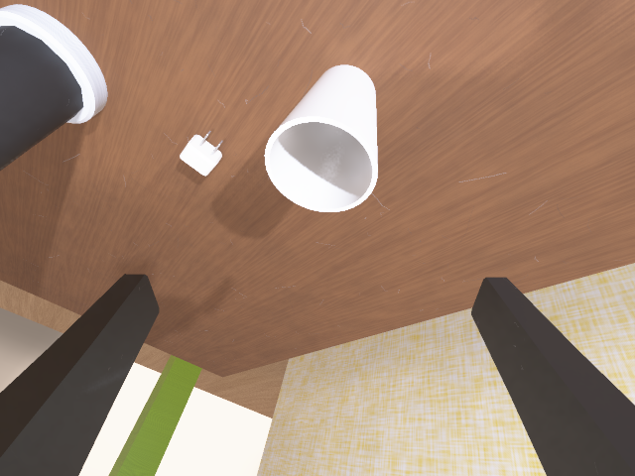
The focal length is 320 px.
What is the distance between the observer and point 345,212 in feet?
1.117

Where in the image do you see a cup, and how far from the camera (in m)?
(324,150), 0.243 m

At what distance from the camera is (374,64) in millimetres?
227

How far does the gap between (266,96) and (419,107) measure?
120 millimetres

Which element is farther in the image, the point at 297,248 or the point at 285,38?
the point at 297,248

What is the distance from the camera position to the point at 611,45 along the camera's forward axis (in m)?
0.191

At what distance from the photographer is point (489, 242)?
328 mm

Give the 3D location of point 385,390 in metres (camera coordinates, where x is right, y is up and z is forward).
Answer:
(0.151, -0.337, 0.717)

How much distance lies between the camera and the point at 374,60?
225mm

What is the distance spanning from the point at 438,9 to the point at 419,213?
171 millimetres

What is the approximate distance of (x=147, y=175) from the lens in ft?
1.191

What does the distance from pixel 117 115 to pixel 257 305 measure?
1.131 feet

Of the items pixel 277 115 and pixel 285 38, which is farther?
pixel 277 115

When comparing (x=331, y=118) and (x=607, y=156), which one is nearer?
(x=331, y=118)

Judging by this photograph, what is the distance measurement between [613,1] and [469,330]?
572 mm

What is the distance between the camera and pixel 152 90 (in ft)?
0.922

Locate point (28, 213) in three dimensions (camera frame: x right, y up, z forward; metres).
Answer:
(-0.431, 0.036, 0.483)

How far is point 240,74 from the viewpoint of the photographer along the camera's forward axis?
25.3cm

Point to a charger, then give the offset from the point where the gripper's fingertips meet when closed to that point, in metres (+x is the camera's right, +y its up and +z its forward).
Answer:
[201, 155], offset (-0.106, 0.093, 0.200)
